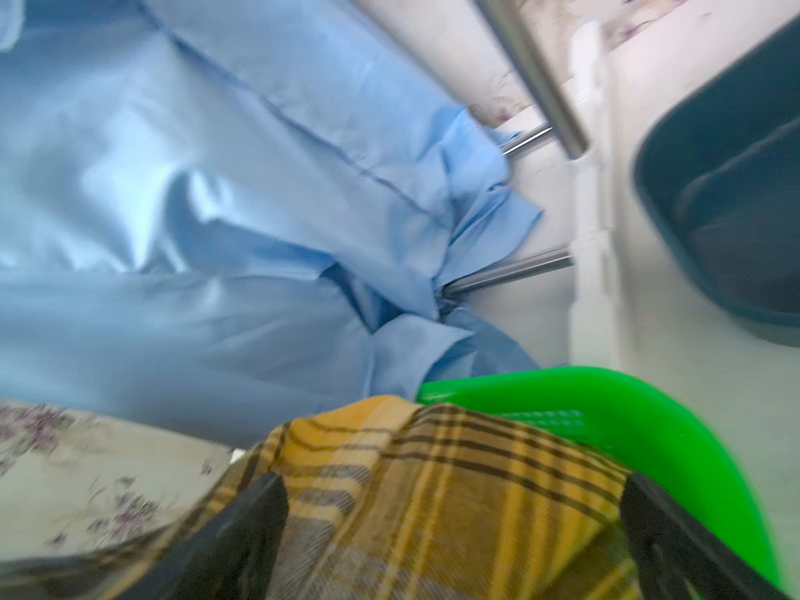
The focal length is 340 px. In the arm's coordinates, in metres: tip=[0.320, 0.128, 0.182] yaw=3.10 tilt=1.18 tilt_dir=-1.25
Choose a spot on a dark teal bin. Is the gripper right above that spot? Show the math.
Dark teal bin: pixel (799, 182)
Where the gripper would land: (551, 506)
Error right in the image ~ 0.146 m
Error up in the image ~ 0.171 m
Image right, in the arm's axes = (cos(yaw), sin(yaw)) = (cos(3.10), sin(3.10)) = (-0.999, 0.042)
Image up, in the arm's axes = (-sin(yaw), cos(yaw)) = (-0.042, -0.999)
Move = error right * image right + error up * image up = 0.146 * (-0.999, 0.042) + 0.171 * (-0.042, -0.999) = (-0.153, -0.165) m
Goal = tip + move = (0.320, 0.128) + (-0.153, -0.165) = (0.167, -0.037) m
Distance to move = sqrt((-0.153)**2 + (-0.165)**2) = 0.225 m
Lined up (within 0.02 m)? 0.225 >= 0.02, so no
